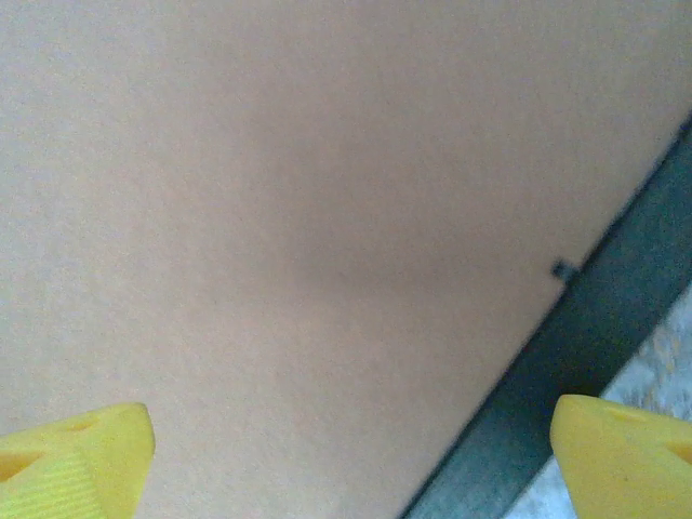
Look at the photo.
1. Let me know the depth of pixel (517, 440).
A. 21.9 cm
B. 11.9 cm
B
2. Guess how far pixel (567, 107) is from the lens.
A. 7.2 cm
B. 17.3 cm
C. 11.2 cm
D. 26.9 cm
C
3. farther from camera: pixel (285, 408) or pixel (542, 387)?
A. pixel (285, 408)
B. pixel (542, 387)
A
